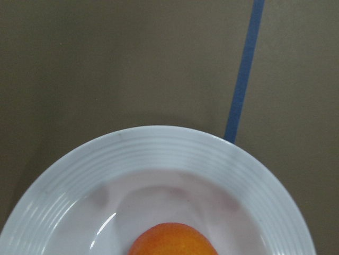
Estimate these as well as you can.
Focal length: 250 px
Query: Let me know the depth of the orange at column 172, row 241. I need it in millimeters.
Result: 154 mm
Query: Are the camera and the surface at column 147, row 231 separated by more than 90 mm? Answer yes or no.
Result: yes
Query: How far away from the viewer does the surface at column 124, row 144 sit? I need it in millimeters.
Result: 162 mm
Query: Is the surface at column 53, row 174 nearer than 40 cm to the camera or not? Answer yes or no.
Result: yes
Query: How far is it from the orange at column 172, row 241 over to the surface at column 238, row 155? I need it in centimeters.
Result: 6.9 cm
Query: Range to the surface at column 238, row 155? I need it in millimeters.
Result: 162 mm
